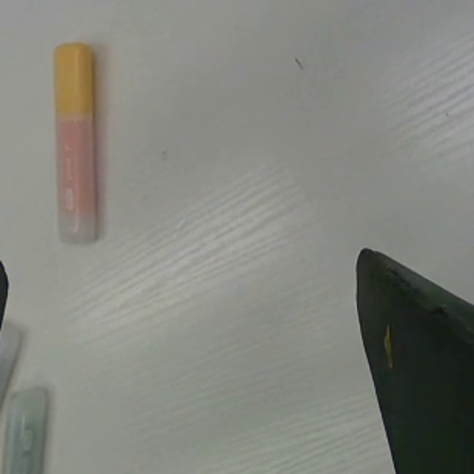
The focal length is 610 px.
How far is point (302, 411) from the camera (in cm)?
31.6
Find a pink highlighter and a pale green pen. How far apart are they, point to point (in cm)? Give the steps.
Pink highlighter: at (71, 59), depth ≈ 35.3 cm
Pale green pen: at (28, 405), depth ≈ 37.7 cm
Gap across the image ≈ 21.3 cm
Depth gap = 37.7 − 35.3 = 2.4 cm
Distance = √(gap across the image² + depth gap²) = √(21.3² + 2.4²) = 21.4 cm
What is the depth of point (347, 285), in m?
0.308
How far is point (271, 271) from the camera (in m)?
0.323
